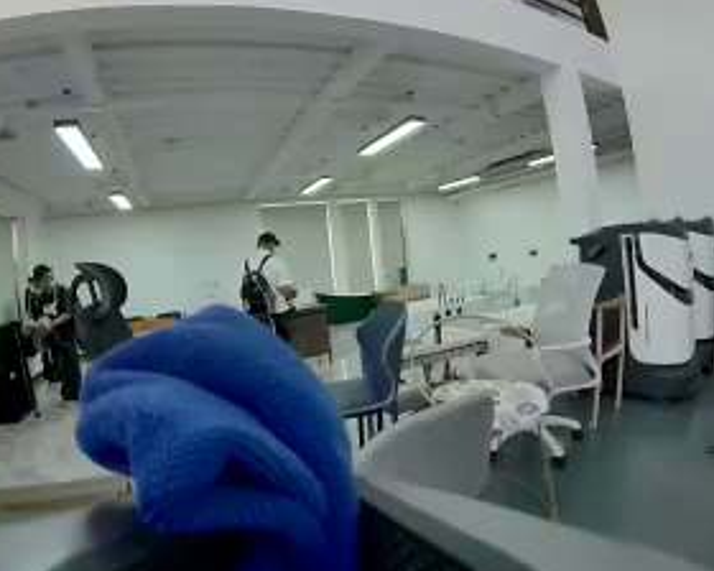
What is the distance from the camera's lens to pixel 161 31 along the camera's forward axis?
6.297 feet

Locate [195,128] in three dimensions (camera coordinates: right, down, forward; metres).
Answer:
(-1.640, -1.644, 3.592)

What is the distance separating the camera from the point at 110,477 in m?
1.957

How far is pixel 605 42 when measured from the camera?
2.941 meters

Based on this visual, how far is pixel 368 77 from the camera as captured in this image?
312.0 centimetres

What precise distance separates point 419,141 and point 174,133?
308.1cm

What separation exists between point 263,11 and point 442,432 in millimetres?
2046

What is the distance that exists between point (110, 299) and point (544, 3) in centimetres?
391.6

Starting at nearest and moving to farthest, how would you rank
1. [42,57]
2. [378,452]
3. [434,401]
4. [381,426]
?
[378,452] → [434,401] → [381,426] → [42,57]

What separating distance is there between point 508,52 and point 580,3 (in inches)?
68.14

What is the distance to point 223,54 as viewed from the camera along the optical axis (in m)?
2.365

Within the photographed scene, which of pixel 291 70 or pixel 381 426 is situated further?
pixel 291 70

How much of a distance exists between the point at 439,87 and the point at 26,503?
452.1 centimetres

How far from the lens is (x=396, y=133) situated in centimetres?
374.2

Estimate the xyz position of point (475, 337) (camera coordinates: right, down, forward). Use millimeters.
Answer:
(729, 317, 2331)

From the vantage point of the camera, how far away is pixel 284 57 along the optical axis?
8.365ft

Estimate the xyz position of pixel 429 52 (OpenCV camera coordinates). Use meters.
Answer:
(0.605, -1.821, 2.773)

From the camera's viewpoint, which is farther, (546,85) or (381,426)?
(546,85)

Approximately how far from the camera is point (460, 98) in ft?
12.374

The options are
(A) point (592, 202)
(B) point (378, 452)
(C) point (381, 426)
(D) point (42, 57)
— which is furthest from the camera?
(A) point (592, 202)

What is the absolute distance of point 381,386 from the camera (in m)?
1.607

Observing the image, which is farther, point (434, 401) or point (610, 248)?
point (610, 248)

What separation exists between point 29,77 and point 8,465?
9.600 ft
